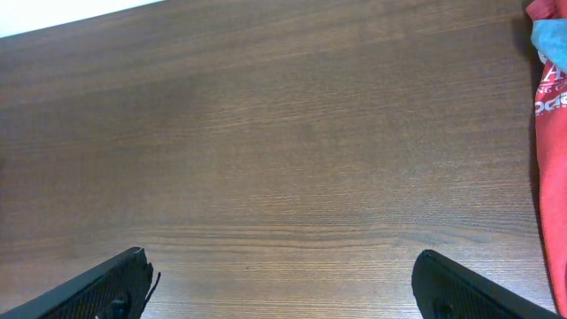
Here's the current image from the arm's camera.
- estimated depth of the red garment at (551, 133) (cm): 32.5
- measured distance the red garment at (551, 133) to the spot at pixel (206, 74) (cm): 45.6
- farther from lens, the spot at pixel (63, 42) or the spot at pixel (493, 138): spot at pixel (63, 42)
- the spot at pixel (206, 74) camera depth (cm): 45.2
